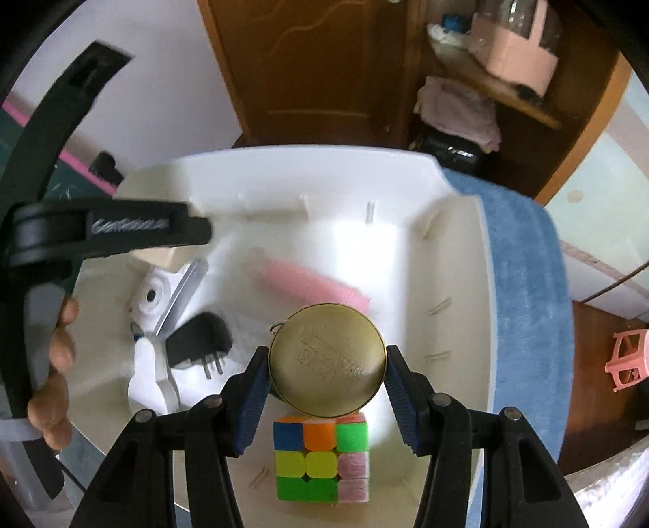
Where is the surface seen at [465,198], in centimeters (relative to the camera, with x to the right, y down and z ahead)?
(9.1, -5.9, 14.1)

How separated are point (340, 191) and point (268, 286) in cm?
9.8

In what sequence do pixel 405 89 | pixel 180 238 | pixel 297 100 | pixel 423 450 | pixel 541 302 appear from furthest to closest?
pixel 297 100, pixel 405 89, pixel 541 302, pixel 180 238, pixel 423 450

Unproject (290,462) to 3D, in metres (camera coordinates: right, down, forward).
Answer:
(-0.021, 0.098, 0.114)

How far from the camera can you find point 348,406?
9.7 cm

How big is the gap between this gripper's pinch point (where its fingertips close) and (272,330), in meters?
0.080

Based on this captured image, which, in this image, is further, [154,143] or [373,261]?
[154,143]

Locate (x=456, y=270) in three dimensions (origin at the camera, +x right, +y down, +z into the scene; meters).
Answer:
(0.085, -0.010, 0.151)

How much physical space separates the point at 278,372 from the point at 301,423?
0.045 m

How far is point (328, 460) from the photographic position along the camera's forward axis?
114mm

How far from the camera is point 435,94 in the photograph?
1.935 feet

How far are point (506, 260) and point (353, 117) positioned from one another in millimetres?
1100

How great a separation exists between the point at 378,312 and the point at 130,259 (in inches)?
9.71

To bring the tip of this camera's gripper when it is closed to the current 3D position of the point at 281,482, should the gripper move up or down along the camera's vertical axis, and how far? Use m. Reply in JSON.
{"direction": "down", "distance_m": 0.075}

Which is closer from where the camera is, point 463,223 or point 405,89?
point 463,223

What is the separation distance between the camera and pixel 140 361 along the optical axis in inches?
6.41

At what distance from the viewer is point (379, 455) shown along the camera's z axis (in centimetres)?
15.7

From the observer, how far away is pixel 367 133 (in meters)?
1.064

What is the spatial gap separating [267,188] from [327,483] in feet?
0.703

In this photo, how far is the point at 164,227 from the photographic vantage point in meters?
0.084

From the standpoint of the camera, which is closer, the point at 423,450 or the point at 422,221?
the point at 423,450

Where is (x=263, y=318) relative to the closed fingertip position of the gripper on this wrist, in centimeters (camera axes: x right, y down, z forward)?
(-5.4, -1.0, 7.1)

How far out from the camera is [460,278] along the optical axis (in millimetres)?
144

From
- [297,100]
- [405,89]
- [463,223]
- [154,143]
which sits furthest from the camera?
[297,100]

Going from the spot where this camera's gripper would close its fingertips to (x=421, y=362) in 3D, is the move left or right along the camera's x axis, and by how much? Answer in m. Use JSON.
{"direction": "right", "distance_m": 0.069}

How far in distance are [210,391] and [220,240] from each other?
0.141 m

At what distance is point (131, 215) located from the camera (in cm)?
6.7
